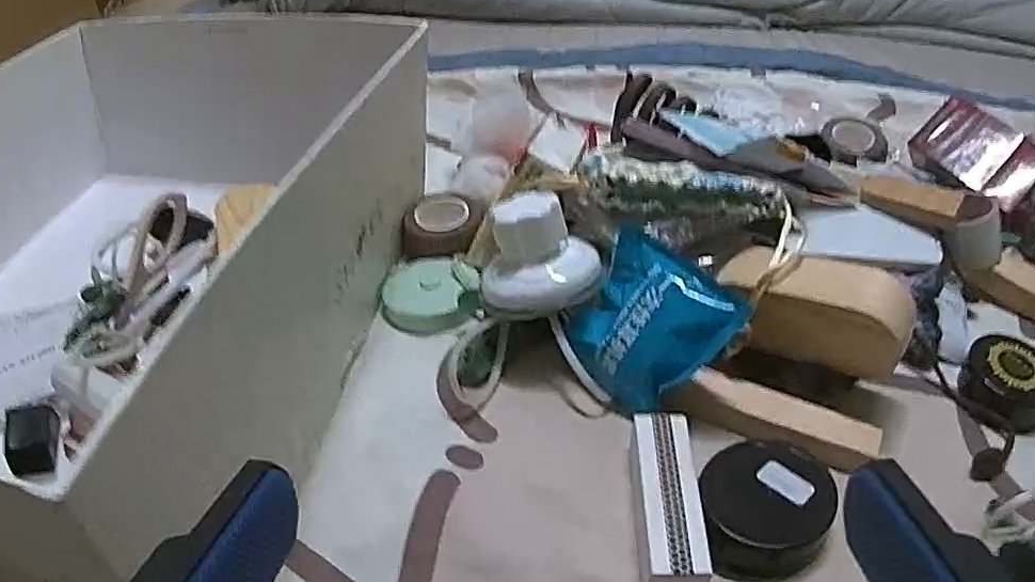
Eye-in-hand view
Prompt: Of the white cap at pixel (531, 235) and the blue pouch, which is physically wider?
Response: the blue pouch

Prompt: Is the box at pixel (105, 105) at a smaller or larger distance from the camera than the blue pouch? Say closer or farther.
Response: farther

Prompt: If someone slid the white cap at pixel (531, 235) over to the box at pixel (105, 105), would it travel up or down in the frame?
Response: up

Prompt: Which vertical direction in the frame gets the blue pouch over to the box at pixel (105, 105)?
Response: up

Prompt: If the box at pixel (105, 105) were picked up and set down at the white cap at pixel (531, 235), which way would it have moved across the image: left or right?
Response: right

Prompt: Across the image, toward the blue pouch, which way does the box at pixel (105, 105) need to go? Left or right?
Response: right

